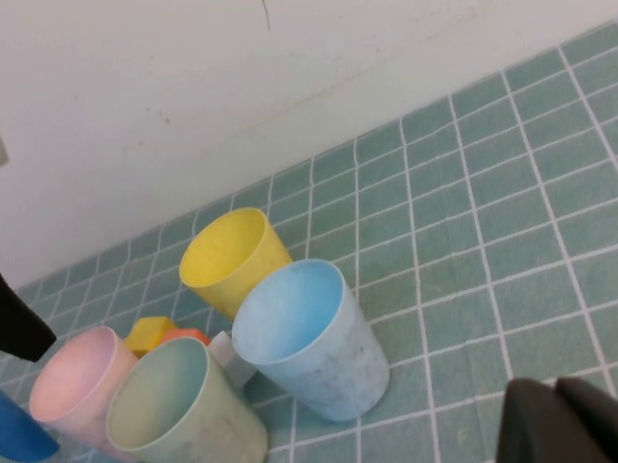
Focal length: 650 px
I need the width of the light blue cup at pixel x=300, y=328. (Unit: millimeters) 70 mm.
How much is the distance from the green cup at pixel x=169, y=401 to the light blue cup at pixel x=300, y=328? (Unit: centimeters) 10.3 cm.
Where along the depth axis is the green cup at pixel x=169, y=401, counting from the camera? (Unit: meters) 0.447 m.
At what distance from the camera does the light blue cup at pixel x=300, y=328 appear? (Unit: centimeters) 44.0 cm.
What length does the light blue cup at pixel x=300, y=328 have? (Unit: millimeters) 105 mm.
